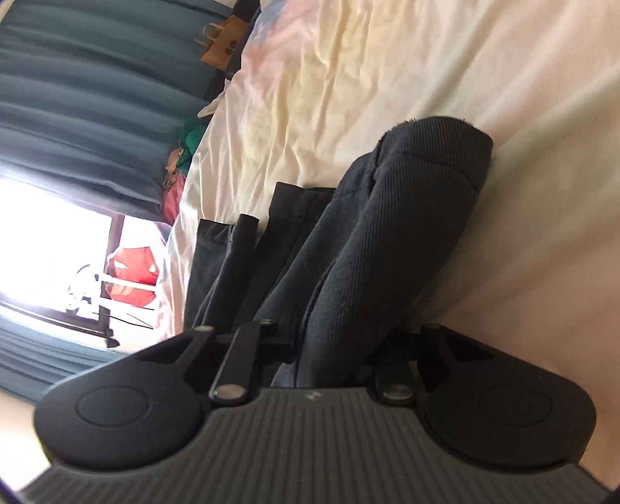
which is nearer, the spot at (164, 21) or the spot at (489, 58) the spot at (489, 58)
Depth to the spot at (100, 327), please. 60.6 inches
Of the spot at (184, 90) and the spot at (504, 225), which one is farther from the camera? the spot at (184, 90)
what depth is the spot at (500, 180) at 4.1 inches
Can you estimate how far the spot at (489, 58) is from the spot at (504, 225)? 3.8 inches
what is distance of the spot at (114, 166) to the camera 50.4 inches
